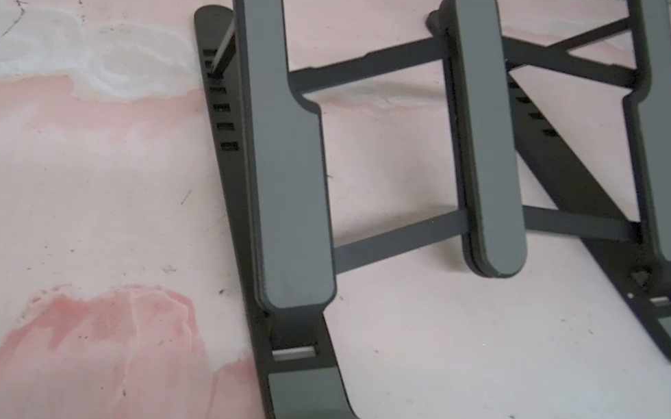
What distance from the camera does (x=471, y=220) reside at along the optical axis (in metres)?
0.197

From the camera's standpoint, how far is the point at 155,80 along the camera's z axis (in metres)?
0.245

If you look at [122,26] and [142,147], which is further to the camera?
[122,26]

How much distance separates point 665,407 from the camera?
20.8cm

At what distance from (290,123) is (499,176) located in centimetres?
8.7

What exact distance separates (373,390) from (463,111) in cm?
10.8

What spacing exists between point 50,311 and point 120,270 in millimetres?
29

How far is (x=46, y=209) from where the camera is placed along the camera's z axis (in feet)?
0.582

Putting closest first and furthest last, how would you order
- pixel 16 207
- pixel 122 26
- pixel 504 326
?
pixel 16 207 → pixel 504 326 → pixel 122 26

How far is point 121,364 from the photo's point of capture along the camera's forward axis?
0.150 m

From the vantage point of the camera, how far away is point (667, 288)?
0.779ft

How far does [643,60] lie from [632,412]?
0.460ft

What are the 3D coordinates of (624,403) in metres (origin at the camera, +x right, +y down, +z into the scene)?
(0.108, 0.071, 0.203)

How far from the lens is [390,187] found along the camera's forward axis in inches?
9.50

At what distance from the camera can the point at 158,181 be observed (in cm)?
20.3

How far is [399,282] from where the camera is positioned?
0.676 ft

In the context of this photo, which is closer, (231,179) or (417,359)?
(417,359)

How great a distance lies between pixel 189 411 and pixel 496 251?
0.128m

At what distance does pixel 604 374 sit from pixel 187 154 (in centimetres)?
19.9

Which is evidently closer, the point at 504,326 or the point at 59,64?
the point at 504,326

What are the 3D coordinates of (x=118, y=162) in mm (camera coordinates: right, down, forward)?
(-104, -21, 203)

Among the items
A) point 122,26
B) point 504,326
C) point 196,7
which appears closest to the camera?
point 504,326

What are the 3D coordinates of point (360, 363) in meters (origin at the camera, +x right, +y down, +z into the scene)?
(0.007, 0.055, 0.178)
